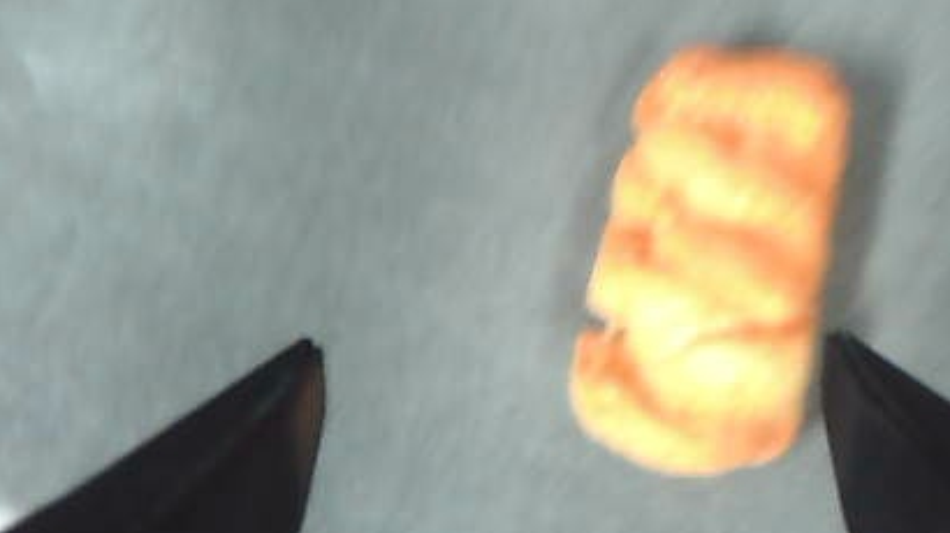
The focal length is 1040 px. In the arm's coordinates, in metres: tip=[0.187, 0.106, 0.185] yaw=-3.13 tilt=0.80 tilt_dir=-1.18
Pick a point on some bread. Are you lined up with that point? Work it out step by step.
Bread: pixel (717, 258)
Where the gripper would land if lowered straight down: (777, 445)
Offset right in the picture ≈ -0.009 m
Offset up in the picture ≈ 0.041 m
Picture right, in the arm's axes = (cos(yaw), sin(yaw)) = (cos(-3.13), sin(-3.13)) = (-1.000, -0.012)
Picture up, in the arm's axes = (-sin(yaw), cos(yaw)) = (0.012, -1.000)
Move = offset right · picture right + offset up · picture up = -0.009 · (-1.000, -0.012) + 0.041 · (0.012, -1.000) = (0.009, -0.041) m
New position = tip + move = (0.187, 0.106) + (0.009, -0.041) = (0.196, 0.065) m
Length of the move = √(0.009² + (-0.041)²) = 0.042 m
Lined up (within 0.02 m)? 0.042 ≥ 0.02, so no
